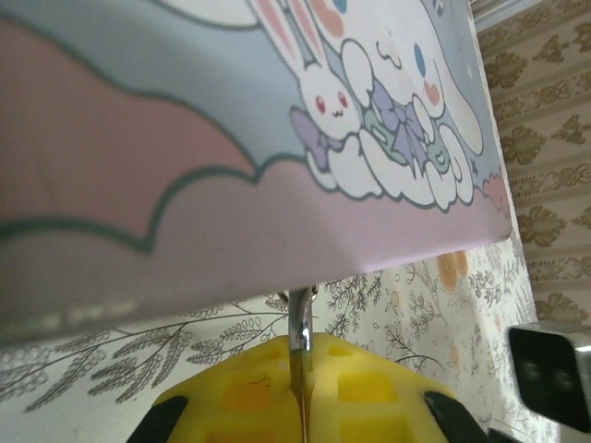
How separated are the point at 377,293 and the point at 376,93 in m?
0.146

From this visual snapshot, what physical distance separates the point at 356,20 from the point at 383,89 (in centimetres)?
1.3

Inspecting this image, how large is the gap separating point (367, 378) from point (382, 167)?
41mm

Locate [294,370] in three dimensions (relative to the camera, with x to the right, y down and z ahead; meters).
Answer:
(-0.001, 0.030, 0.071)

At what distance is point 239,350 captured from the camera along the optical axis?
12.1cm

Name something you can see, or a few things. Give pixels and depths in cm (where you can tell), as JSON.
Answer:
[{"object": "tin", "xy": [231, 138]}, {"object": "silvery padlock shackle", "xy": [298, 334], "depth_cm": 7.7}]

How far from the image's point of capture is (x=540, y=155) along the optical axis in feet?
1.931

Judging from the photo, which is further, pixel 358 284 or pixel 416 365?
pixel 416 365

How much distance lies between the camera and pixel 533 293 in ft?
1.907

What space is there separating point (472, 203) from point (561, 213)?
595mm

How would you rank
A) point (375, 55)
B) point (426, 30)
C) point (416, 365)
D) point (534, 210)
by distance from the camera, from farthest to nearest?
point (534, 210), point (416, 365), point (426, 30), point (375, 55)

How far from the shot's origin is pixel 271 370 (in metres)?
0.073

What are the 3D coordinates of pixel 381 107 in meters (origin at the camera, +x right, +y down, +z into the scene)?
(0.015, -0.021, 0.067)

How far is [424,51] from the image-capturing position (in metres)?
0.090

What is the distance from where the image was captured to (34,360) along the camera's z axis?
0.259 feet

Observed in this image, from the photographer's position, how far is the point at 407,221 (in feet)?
0.217

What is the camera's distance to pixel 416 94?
0.081 m
